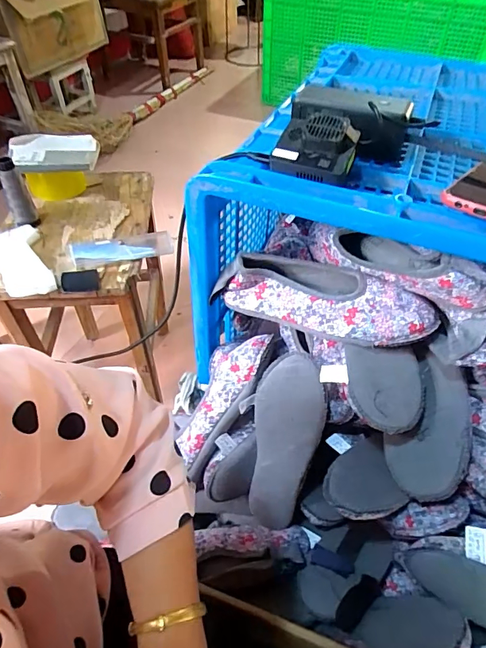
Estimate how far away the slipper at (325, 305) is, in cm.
52.1
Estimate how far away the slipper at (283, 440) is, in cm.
57.6
